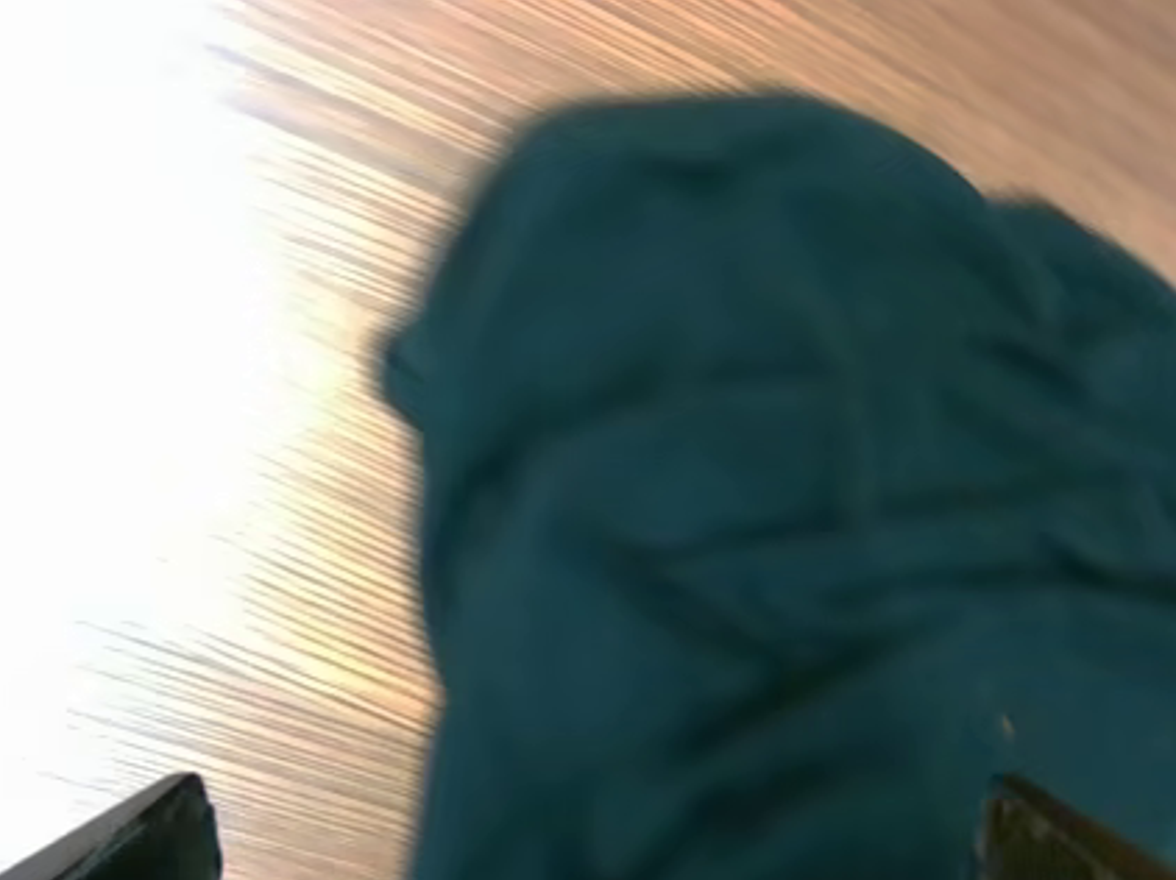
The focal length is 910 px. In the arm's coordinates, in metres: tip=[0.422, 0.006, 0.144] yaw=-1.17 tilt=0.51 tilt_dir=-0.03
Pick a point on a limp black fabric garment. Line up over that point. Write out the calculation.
Limp black fabric garment: pixel (895, 524)
Where the gripper would land: (471, 623)
Gap right in the image ≈ 0.128 m
Gap up in the image ≈ 0.027 m
Image right, in the arm's axes = (cos(yaw), sin(yaw)) = (cos(-1.17), sin(-1.17)) = (0.390, -0.921)
Image up, in the arm's axes = (-sin(yaw), cos(yaw)) = (0.921, 0.390)
Move = gap right · image right + gap up · image up = 0.128 · (0.390, -0.921) + 0.027 · (0.921, 0.390) = (0.075, -0.107) m
Target = tip + move = (0.422, 0.006) + (0.075, -0.107) = (0.497, -0.101) m
Length of the move = √(0.075² + (-0.107)²) = 0.131 m
Lined up already (within 0.02 m)? 0.131 ≥ 0.02, so no
